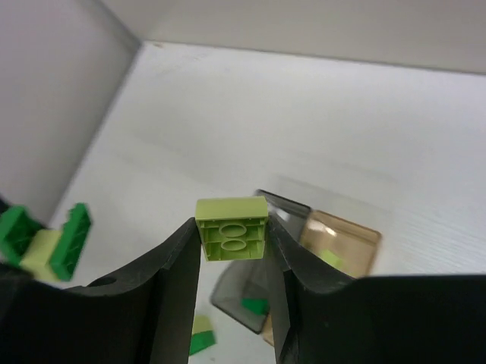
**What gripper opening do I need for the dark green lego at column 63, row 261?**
20 millimeters

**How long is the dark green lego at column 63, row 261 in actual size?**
64 millimeters

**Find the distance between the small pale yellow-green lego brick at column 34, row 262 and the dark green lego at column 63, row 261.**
20 millimeters

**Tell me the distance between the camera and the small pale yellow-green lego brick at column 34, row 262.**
233 millimeters

